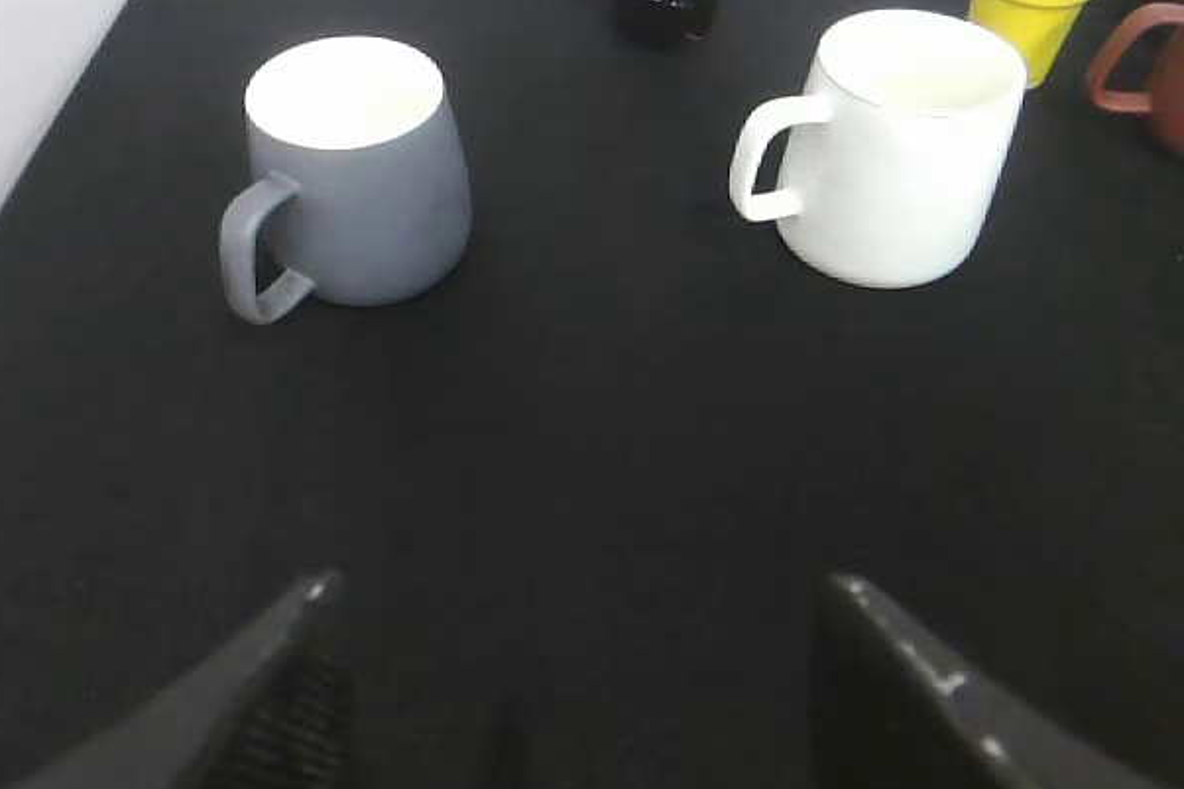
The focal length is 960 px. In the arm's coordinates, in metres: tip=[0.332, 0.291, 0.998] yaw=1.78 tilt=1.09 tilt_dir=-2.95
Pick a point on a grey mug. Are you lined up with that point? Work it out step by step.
Grey mug: at (353, 174)
Spot straight below the gripper: below the image
Error right in the image ≈ -0.077 m
Error up in the image ≈ 0.243 m
Image right, in the arm's axes = (cos(yaw), sin(yaw)) = (cos(1.78), sin(1.78)) = (-0.208, 0.978)
Image up, in the arm's axes = (-sin(yaw), cos(yaw)) = (-0.978, -0.208)
Move = error right * image right + error up * image up = -0.077 * (-0.208, 0.978) + 0.243 * (-0.978, -0.208) = (-0.222, -0.126) m
New position = tip + move = (0.332, 0.291) + (-0.222, -0.126) = (0.110, 0.165) m
Distance to move = sqrt((-0.222)^2 + (-0.126)^2) = 0.255 m
Lined up (within 0.02 m)? 0.255 >= 0.02, so no
